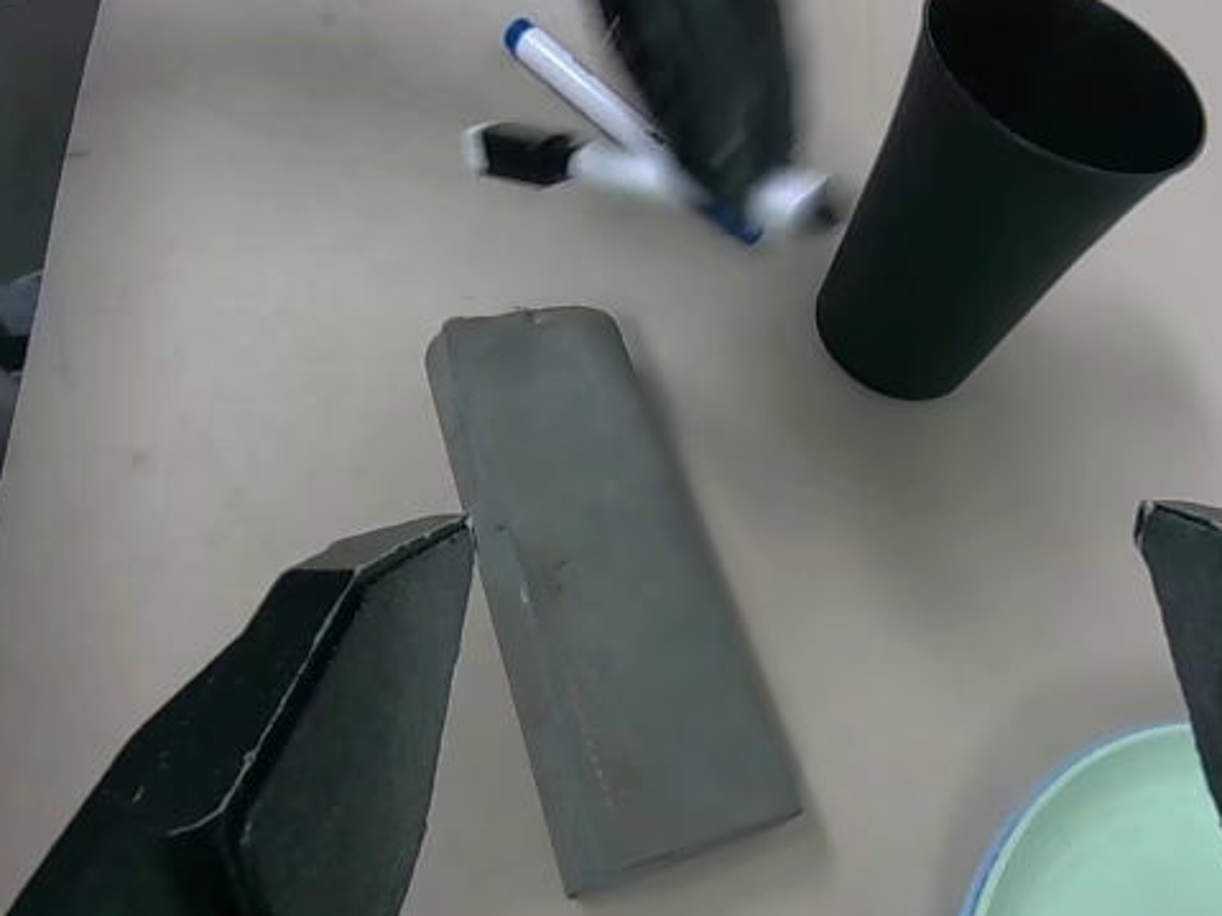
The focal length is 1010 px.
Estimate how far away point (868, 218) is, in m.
0.294
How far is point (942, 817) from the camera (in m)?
0.258
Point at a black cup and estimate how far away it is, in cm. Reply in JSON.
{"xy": [998, 184], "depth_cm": 25.0}
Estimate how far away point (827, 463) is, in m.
0.308
